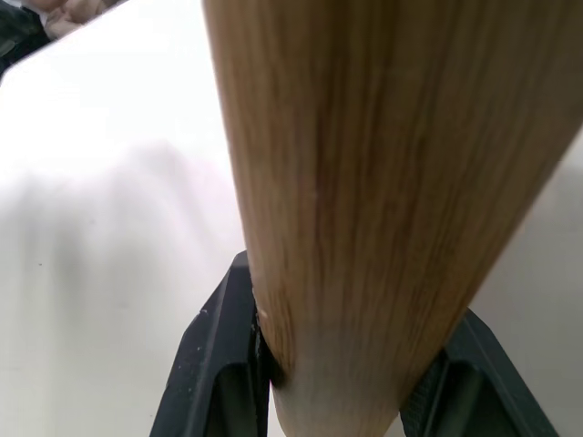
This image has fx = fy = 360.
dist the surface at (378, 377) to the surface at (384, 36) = 52 millimetres
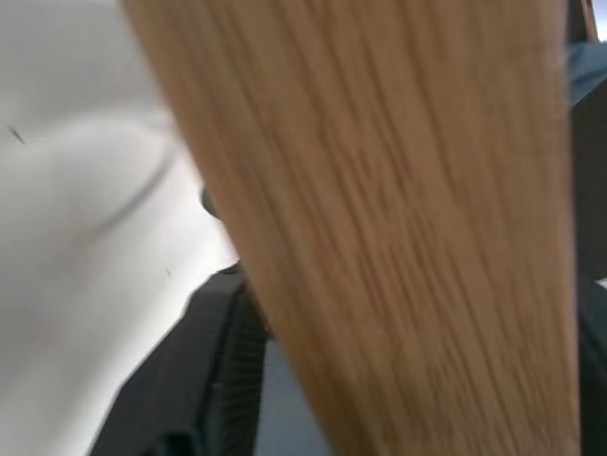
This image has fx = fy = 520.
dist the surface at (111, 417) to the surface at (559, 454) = 57 millimetres
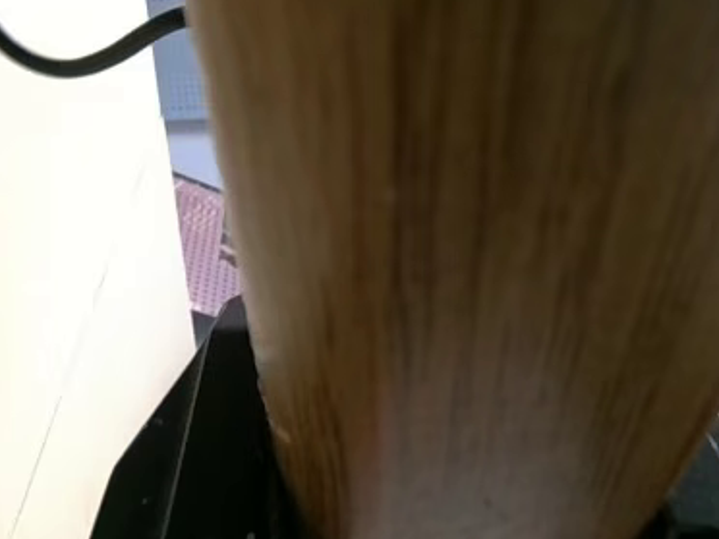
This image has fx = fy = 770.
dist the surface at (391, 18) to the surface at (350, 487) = 37 millimetres
